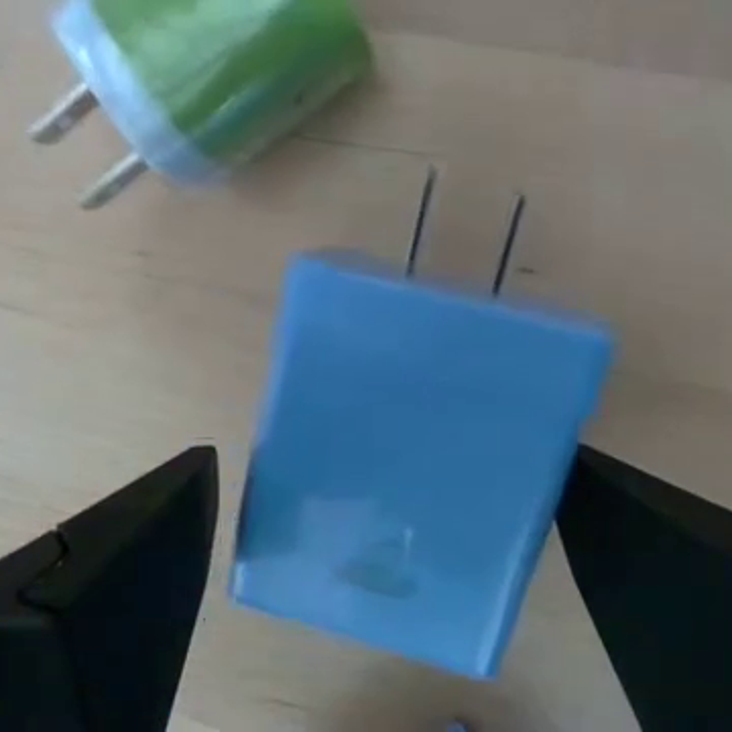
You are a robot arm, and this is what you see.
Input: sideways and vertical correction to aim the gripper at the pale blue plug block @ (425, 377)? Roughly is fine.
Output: right: 2 millimeters / up: 24 millimeters
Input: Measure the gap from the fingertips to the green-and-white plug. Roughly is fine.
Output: 66 millimeters
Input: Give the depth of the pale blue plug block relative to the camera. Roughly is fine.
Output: 85 millimeters
